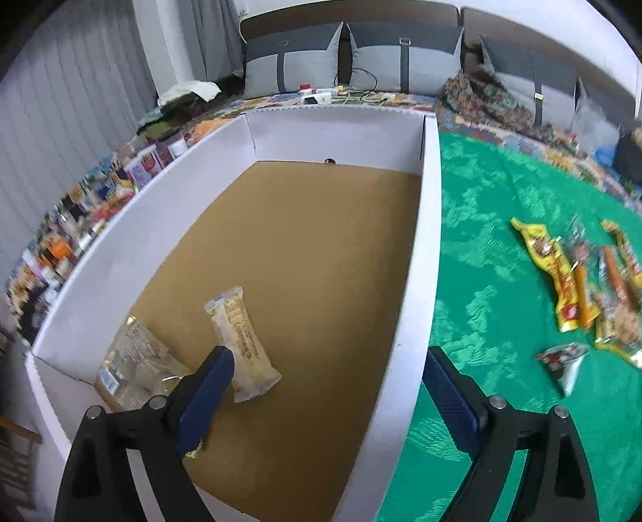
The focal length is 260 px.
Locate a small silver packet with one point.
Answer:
[563, 361]

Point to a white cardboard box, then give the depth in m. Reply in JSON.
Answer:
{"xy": [429, 251], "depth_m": 0.130}

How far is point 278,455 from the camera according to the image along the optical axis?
0.146m

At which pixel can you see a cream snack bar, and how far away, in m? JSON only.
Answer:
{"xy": [242, 343], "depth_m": 0.201}

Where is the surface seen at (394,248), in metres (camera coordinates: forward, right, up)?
(0.263, 0.078, 0.013)

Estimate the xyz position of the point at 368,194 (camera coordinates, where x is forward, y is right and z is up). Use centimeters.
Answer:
(33.0, 6.3, 8.9)

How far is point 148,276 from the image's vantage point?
0.274 m

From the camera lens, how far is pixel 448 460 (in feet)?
0.421

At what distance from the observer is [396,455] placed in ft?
0.227

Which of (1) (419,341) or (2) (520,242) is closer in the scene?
(1) (419,341)

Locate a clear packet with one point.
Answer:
(134, 363)

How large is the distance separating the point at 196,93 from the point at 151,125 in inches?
12.89

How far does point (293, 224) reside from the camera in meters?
0.307

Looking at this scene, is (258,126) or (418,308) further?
(258,126)

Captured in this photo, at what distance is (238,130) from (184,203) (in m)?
0.154

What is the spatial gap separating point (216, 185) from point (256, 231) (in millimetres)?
127

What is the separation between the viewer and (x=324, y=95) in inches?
33.32

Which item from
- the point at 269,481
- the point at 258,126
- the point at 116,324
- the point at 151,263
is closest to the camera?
the point at 269,481

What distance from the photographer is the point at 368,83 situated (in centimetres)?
98.1

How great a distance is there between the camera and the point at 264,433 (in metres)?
0.158

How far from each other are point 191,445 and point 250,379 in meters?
0.125
